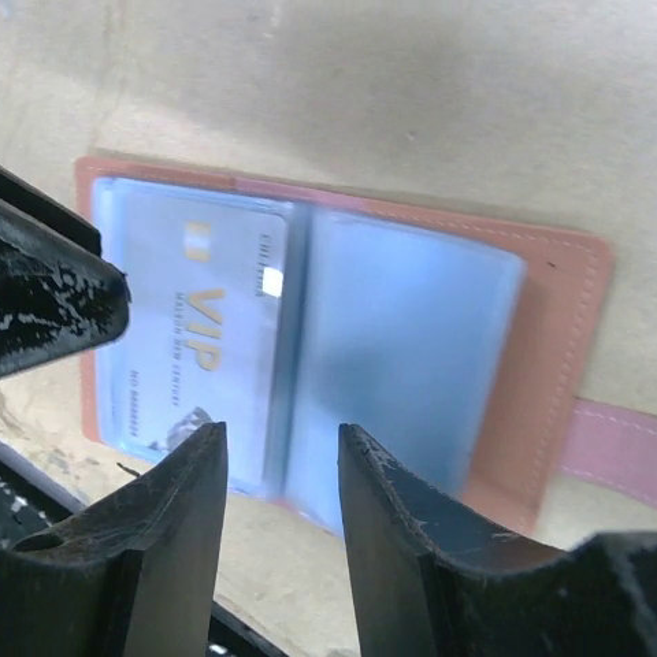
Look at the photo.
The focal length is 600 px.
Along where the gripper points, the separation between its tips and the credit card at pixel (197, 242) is 5.6 centimeters.
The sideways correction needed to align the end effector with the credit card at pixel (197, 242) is 2.4 centimeters to the left.
